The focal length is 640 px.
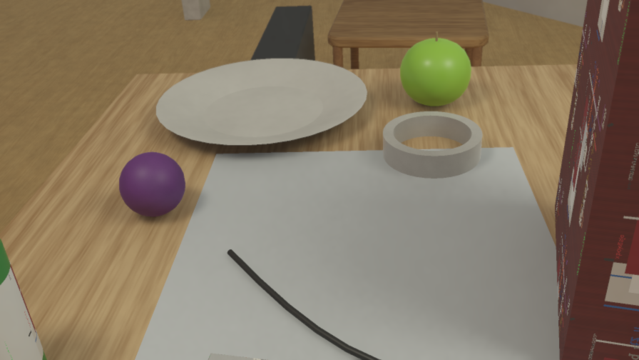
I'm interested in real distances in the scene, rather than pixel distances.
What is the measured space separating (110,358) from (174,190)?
0.538 ft

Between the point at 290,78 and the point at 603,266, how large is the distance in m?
0.53

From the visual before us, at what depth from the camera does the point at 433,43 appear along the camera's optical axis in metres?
0.71

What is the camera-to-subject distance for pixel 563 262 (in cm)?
44.3

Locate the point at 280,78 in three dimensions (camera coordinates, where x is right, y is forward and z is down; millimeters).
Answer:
(-49, 815, -129)

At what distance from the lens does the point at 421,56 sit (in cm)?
70.1

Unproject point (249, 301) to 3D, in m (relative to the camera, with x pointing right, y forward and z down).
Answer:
(-0.051, 0.470, 0.089)

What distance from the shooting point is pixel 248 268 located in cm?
49.5

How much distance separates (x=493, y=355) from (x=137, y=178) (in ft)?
1.03

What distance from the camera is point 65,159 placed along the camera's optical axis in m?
0.68

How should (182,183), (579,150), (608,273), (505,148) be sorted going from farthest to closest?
1. (505,148)
2. (182,183)
3. (579,150)
4. (608,273)

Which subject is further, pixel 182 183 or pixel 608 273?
pixel 182 183

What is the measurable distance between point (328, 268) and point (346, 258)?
0.059 feet

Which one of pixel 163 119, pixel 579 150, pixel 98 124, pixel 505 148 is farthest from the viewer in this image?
pixel 98 124

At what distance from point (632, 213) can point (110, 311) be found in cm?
35.2

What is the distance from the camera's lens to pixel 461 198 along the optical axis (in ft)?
1.87

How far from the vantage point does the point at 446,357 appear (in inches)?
16.29

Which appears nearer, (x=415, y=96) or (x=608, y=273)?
(x=608, y=273)

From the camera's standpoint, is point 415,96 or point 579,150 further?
point 415,96

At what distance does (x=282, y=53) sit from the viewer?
5.562ft

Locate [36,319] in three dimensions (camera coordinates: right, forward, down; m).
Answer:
(-0.205, 0.466, 0.101)

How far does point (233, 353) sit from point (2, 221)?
1.73 metres

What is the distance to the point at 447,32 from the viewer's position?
5.746 feet
